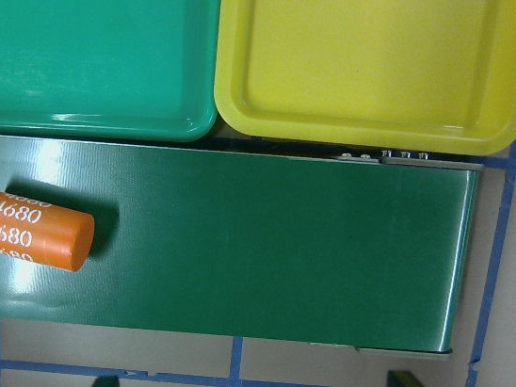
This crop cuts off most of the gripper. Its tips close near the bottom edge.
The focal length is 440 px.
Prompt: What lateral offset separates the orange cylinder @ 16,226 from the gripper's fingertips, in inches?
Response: 6.4 in to the left

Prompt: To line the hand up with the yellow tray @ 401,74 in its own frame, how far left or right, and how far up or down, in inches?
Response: 5.9 in to the right, 6.5 in up

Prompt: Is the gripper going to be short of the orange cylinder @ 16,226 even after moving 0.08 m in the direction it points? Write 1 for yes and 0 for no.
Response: 1

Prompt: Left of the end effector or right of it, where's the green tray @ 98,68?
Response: left

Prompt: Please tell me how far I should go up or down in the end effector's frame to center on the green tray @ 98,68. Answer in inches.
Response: 6.8 in up

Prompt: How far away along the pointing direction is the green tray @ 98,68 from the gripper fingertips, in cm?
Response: 25.6 cm

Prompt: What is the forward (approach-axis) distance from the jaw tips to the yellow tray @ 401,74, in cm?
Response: 25.0 cm

